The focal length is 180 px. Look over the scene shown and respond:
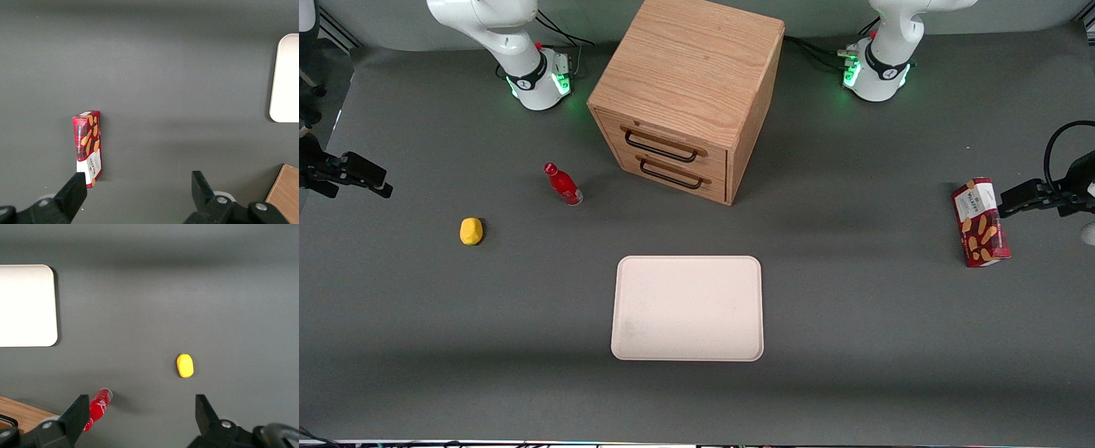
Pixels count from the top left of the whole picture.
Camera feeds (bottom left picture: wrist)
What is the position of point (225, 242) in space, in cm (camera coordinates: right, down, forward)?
(23.7, -30.4, 57.4)

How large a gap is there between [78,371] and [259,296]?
0.661 meters

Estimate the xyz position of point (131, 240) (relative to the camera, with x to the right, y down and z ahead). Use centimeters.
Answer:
(-6.3, -30.7, 57.3)

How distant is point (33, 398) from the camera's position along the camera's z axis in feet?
2.066

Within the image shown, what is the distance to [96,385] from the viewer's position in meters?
0.625

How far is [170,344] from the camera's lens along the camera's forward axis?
23.98 inches

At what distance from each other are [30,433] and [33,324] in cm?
60.7

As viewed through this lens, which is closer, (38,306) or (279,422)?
(38,306)

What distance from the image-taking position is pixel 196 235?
22.50 inches

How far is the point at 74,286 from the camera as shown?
0.587 metres

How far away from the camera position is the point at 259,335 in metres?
0.607

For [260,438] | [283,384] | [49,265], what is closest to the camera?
[260,438]

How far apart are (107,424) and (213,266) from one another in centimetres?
65.6

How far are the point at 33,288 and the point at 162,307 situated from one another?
16.94 inches

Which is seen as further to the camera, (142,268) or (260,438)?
(142,268)

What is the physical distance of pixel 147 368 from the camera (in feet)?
2.027

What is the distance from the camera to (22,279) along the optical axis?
0.584m
